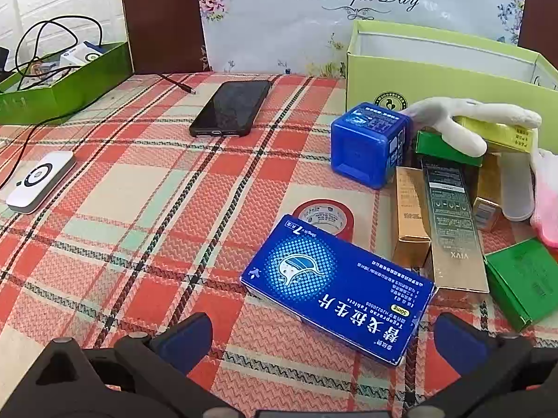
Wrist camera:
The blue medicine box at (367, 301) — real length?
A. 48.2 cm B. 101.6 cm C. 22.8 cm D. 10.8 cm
D. 10.8 cm
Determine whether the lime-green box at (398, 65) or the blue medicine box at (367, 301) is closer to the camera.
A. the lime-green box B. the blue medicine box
B. the blue medicine box
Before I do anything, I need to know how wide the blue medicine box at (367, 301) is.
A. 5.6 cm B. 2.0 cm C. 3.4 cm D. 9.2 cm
A. 5.6 cm
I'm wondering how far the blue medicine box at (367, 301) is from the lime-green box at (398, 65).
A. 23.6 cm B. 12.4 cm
A. 23.6 cm
